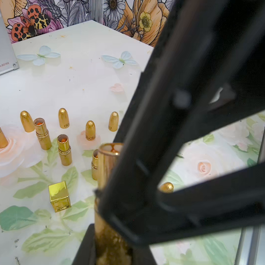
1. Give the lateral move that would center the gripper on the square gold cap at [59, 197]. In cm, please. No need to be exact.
7 centimetres to the left.
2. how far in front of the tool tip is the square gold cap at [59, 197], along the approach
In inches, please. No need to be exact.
4 inches.
